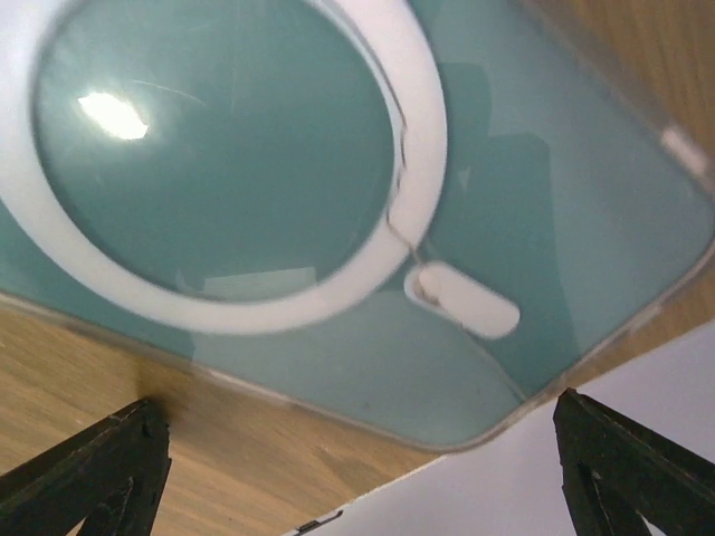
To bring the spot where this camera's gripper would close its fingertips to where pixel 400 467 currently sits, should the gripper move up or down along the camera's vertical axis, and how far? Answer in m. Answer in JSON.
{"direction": "down", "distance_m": 0.020}

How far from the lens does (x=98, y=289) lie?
0.069m

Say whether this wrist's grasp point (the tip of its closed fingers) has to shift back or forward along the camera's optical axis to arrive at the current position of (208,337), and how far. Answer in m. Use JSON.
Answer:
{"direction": "back", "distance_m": 0.019}

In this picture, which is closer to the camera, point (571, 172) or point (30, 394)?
point (571, 172)

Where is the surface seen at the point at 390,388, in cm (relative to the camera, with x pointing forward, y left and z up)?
(9.0, -0.6, -2.4)

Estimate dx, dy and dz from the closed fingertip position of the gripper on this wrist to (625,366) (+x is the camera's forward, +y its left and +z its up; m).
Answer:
(0.006, -0.062, 0.010)

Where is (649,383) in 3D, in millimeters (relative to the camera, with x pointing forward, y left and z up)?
(121, -81, -32)

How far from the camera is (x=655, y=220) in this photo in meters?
0.071

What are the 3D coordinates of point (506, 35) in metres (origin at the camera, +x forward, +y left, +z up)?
(0.052, -0.018, 0.028)

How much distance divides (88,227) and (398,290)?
0.157 ft

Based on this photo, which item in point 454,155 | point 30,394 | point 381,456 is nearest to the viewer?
point 454,155

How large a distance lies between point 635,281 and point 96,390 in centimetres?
10.7

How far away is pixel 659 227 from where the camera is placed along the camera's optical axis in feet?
0.235

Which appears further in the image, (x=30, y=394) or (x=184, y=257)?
(x=30, y=394)

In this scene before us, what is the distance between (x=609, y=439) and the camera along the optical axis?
0.073 meters

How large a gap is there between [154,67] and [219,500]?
110mm

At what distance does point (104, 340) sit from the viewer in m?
0.081

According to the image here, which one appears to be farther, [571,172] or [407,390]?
[407,390]

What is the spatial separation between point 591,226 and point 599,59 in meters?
0.025

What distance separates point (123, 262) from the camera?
0.066 metres

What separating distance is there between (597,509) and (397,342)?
0.048 m

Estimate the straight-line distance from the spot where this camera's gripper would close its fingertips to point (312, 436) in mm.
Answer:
17

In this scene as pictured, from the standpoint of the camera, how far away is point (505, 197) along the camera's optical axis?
65 mm

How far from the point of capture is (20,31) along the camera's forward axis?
0.048m

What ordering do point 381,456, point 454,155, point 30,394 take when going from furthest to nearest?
point 381,456
point 30,394
point 454,155

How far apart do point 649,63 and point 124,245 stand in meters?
0.081

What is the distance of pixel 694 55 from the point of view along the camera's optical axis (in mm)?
63
